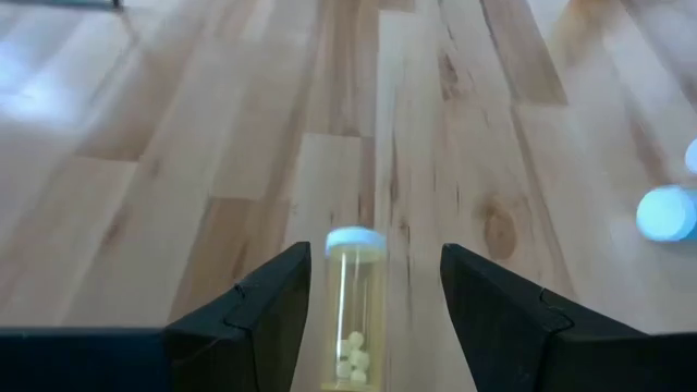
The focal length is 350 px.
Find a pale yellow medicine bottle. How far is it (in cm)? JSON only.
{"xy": [356, 245], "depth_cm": 14.9}
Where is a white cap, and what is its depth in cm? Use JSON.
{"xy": [667, 211], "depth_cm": 17.3}
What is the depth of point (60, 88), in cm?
22.3
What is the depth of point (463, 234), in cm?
17.9
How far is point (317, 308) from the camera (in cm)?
15.6
